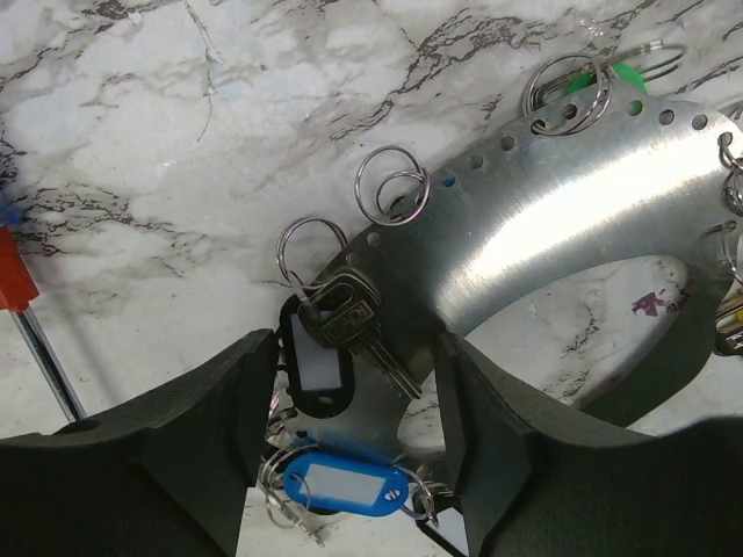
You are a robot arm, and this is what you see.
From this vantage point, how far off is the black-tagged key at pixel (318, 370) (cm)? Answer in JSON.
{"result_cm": 15.6}

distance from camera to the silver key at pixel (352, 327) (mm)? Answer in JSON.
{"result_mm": 150}

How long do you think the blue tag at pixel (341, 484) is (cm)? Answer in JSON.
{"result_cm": 4.8}

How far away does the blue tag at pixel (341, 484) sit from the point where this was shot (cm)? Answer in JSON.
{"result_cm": 17.2}

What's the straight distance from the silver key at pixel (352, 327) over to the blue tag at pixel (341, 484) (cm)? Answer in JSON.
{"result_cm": 6.6}

